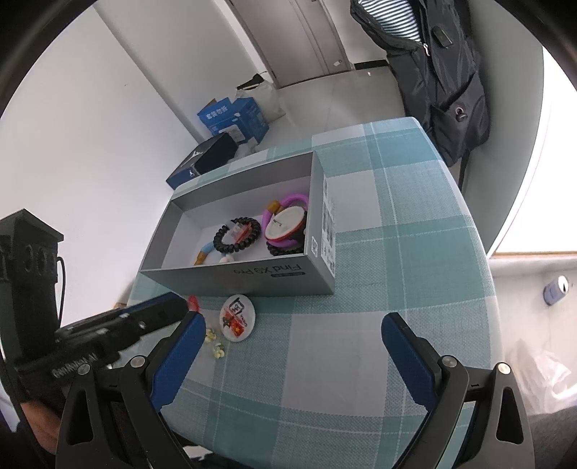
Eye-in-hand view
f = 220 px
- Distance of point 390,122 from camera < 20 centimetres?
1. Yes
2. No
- 2.
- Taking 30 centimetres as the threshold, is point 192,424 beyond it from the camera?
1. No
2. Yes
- 1.
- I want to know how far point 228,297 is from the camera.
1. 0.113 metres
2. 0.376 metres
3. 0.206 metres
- 3.
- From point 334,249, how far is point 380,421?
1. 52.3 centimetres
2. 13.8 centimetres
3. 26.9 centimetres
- 2.
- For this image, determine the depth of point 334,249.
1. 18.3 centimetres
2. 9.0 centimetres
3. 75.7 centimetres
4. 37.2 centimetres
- 1.
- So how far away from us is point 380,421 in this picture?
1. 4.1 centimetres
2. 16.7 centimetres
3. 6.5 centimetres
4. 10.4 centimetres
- 4.
